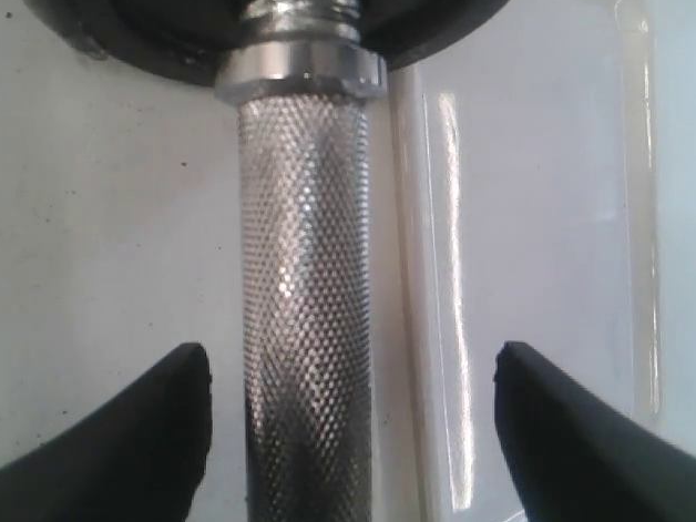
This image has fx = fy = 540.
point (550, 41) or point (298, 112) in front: point (298, 112)
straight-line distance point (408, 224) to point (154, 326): 3.7 in
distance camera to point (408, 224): 7.6 in
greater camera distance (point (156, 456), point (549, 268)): point (549, 268)
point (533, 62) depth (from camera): 9.4 in
